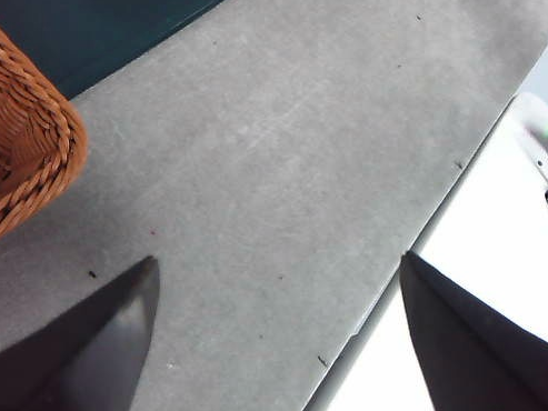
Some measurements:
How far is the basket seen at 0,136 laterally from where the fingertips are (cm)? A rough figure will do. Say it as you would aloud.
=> sixteen centimetres to the left
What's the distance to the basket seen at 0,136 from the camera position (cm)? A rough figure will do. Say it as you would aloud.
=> twenty-nine centimetres
